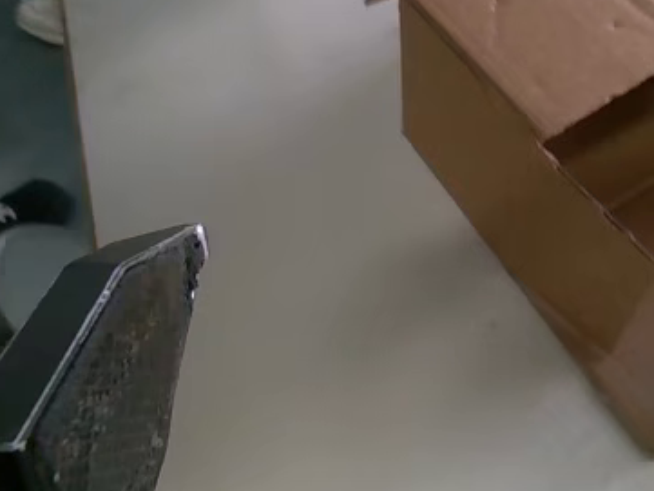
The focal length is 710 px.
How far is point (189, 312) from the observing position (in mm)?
99

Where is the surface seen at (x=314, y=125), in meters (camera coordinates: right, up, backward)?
(-0.004, 0.044, -0.263)

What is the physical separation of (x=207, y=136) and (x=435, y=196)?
92 millimetres

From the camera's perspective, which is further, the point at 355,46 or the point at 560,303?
the point at 355,46

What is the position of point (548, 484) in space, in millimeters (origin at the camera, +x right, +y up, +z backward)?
(60, -65, -190)

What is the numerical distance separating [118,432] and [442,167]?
0.17 m

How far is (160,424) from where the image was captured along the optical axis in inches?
3.47

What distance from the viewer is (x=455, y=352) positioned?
21.3cm

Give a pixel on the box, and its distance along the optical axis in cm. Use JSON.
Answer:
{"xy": [591, 75], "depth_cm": 17.1}

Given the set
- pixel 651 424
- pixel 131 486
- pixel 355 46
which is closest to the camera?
pixel 131 486

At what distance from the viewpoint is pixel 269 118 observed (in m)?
0.27

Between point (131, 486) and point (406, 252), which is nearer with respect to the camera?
point (131, 486)

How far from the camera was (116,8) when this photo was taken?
1.033 feet

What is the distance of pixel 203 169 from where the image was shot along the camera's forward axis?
26.6cm

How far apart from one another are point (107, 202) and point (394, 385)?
0.13 m

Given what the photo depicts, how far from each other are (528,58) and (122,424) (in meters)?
0.14

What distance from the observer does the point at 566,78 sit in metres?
0.17

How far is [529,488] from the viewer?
7.53 inches
